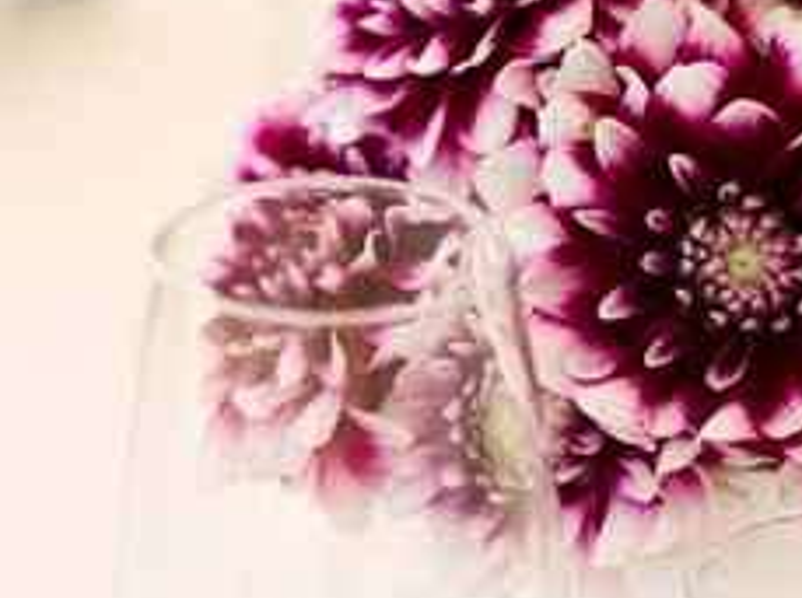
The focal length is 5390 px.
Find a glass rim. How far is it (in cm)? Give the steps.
Pixel: (285, 190)
Opposite edges: (148, 260), (495, 225)
Span in pixels = sqrt((495 - 148)^2 + (260 - 225)^2) = 349 px
Real span ≈ 6.0 cm
Distance from the camera = focal length * real span / span in pixels = 5390 * 6.0 / 349 = 92.7 cm
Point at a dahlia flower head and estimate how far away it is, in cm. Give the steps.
Pixel: (362, 347)
Opposite edges: (253, 134), (474, 550)
Span in pixels = sqrt((474 - 253)^2 + (550 - 134)^2) = 471 px
Real span ≈ 8.1 cm
Distance from the camera = focal length * real span / span in pixels = 5390 * 8.1 / 471 = 92.7 cm
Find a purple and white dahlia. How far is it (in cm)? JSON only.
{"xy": [754, 243], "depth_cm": 98.0}
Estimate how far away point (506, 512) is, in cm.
93.7
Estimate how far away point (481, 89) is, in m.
1.006
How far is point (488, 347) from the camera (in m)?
0.930
